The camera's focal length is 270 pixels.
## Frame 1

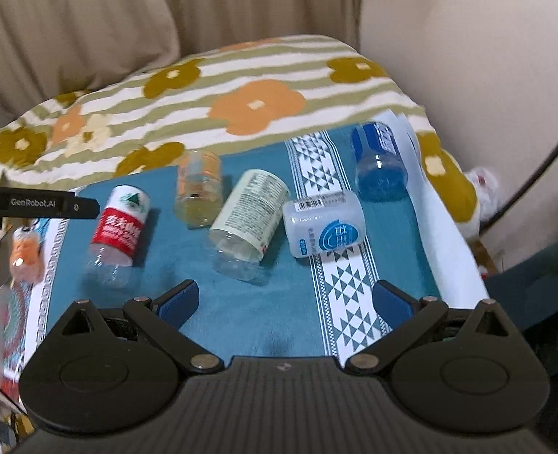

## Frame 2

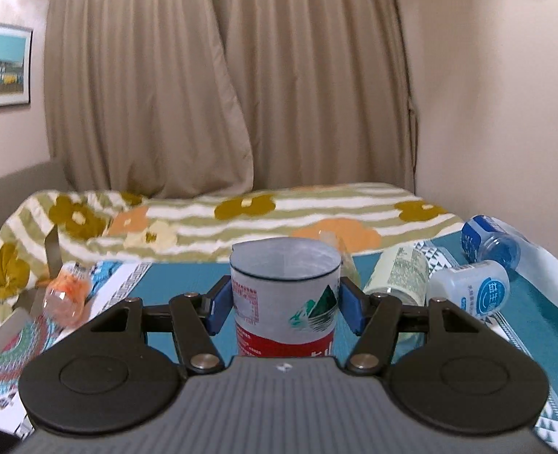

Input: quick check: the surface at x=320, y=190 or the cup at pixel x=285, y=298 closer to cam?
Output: the cup at pixel x=285, y=298
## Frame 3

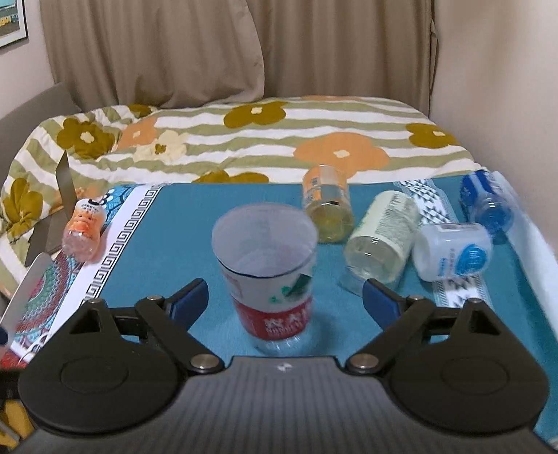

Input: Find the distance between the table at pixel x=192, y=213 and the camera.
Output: 36.9 cm
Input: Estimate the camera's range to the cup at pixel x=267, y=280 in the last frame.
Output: 13.8 cm
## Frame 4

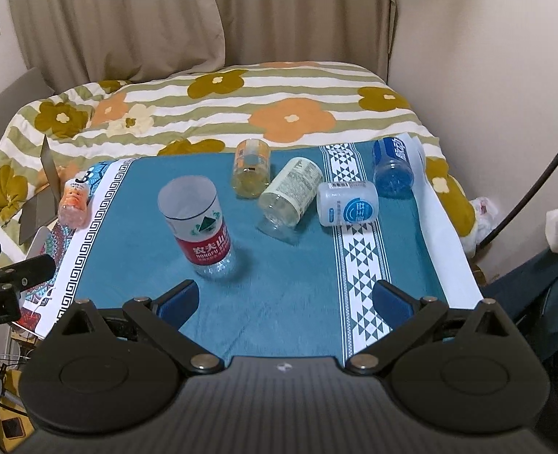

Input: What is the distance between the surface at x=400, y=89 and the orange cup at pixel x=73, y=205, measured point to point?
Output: 138.7 cm
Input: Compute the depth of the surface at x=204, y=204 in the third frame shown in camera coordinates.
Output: 37.9 cm
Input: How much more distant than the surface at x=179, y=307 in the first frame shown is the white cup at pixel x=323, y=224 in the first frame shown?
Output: 13.9 cm
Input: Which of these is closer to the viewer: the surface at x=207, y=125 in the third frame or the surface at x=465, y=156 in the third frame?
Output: the surface at x=465, y=156 in the third frame
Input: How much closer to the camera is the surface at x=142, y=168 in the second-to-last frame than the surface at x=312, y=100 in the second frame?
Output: 42.3 cm
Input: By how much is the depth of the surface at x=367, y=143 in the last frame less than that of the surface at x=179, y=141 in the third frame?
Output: 48.6 cm
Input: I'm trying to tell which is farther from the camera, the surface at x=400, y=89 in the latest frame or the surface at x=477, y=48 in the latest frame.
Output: the surface at x=400, y=89 in the latest frame
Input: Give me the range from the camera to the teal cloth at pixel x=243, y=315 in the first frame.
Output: 26.4 cm
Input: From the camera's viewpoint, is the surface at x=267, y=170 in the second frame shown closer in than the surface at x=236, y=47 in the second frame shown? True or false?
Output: false
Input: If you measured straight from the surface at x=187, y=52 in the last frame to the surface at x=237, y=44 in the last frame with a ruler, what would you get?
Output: 27.0 cm
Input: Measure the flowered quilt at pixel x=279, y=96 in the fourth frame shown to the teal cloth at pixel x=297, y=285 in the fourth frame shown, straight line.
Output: 83.2 cm
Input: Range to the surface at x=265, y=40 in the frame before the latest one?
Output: 108.7 cm
